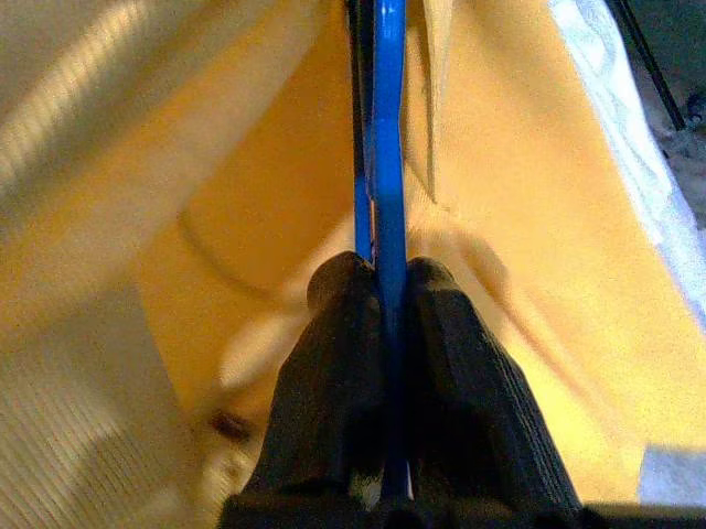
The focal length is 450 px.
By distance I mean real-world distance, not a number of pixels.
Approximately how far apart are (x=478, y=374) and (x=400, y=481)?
2.6cm

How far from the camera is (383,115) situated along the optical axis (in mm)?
89

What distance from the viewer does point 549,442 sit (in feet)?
0.201

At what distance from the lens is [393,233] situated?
86 millimetres

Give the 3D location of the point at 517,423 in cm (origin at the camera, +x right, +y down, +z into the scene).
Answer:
(2.2, 2.2, 6.1)

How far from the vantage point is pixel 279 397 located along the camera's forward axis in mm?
65

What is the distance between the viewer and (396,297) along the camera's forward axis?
8.4cm

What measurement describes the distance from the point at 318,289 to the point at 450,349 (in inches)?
1.16

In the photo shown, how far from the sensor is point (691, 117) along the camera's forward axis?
3.219ft

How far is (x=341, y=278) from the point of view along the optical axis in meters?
0.083

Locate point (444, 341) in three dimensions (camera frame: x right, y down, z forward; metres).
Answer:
(0.014, 0.012, 0.068)

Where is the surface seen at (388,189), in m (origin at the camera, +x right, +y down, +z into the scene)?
(0.007, -0.014, 0.087)

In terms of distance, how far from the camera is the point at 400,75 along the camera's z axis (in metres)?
0.088

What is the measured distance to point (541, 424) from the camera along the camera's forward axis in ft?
0.205
